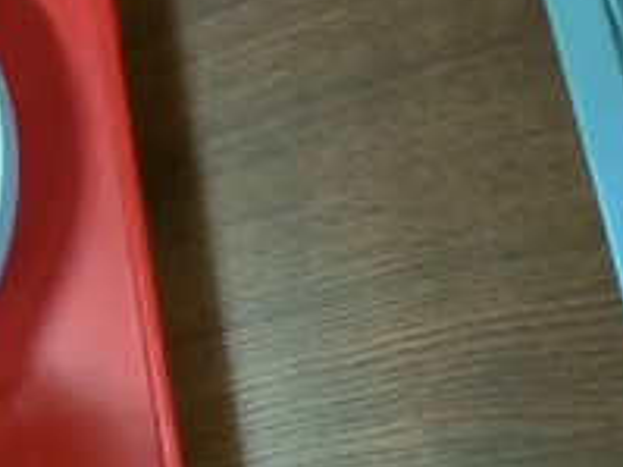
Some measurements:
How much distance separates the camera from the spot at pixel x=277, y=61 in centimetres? Estimated at 31.4 centimetres.
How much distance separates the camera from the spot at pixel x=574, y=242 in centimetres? Estimated at 26.9 centimetres.
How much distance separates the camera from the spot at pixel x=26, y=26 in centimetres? Estimated at 35.5 centimetres.
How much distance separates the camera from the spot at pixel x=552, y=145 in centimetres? Estimated at 27.5 centimetres.
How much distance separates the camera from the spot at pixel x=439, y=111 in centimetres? Estimated at 29.0 centimetres.
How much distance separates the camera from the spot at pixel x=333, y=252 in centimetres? Estimated at 29.7 centimetres.
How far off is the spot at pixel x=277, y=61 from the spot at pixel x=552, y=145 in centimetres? Somewhere around 8.9 centimetres.
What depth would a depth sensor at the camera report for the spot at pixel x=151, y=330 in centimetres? Approximately 30.6 centimetres.
